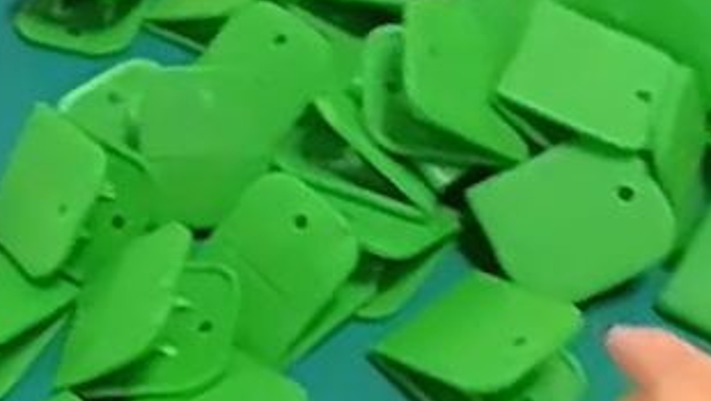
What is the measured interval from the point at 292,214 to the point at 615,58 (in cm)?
12.1

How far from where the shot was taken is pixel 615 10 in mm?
509

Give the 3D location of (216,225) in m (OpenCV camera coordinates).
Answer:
(-0.046, 0.008, 0.481)

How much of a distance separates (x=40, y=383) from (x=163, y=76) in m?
0.116

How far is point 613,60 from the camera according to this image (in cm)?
49.3

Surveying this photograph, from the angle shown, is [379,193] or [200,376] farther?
[379,193]

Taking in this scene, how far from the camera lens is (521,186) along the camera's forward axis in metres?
0.486

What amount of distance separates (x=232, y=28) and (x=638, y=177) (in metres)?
0.157

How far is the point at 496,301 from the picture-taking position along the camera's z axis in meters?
0.463

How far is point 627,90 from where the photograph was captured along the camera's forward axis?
48.8cm

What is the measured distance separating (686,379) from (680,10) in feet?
0.668

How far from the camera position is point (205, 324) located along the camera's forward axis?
45.6 cm

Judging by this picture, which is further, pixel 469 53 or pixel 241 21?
pixel 241 21

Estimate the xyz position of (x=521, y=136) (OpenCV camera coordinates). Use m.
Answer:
(0.054, -0.021, 0.483)

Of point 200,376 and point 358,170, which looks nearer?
point 200,376

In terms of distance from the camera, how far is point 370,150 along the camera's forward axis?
48.0 cm

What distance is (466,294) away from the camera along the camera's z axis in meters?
0.479

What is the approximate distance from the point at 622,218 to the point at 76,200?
0.175 meters

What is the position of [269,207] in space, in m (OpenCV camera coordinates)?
(-0.028, 0.002, 0.472)

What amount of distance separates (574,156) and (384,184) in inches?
2.47

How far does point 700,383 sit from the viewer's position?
0.344m
